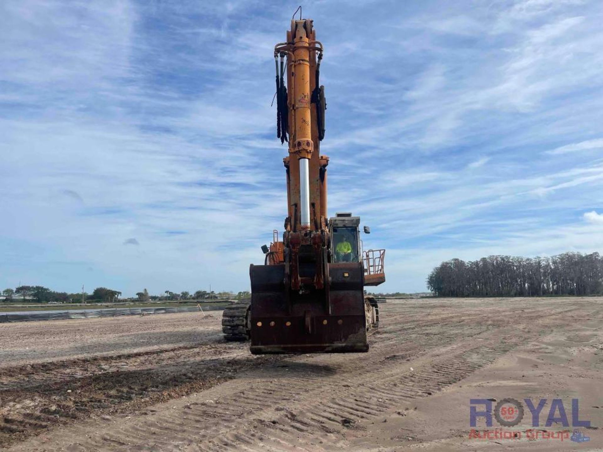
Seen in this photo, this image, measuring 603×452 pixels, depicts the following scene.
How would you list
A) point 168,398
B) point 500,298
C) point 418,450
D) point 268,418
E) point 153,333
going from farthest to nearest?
point 500,298 > point 153,333 > point 168,398 > point 268,418 > point 418,450

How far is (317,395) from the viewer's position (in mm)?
7059

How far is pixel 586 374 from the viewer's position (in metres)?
8.44

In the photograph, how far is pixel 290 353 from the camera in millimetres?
8414

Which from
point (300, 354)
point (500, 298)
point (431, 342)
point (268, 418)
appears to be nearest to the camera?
point (268, 418)

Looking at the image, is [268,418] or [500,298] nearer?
[268,418]

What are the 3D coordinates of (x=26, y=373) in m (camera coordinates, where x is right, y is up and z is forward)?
(-5.56, -2.98, 9.59)

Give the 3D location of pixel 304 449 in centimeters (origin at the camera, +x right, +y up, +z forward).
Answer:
(3, -232, 491)

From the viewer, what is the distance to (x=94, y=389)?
761 cm

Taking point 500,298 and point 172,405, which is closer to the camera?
point 172,405

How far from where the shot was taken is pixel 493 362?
9875 mm

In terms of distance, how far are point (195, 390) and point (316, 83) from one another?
6511mm

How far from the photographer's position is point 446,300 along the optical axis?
226ft

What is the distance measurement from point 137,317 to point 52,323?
6927 millimetres

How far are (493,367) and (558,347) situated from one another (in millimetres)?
3818

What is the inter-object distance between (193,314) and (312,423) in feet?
99.5

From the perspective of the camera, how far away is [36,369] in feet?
32.7

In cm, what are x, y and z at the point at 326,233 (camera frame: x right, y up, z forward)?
(44, -12, 834)

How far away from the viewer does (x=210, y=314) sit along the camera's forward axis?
3300cm

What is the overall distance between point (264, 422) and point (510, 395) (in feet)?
12.4

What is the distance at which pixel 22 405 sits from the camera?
6.70 metres

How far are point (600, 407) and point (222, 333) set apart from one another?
45.5ft
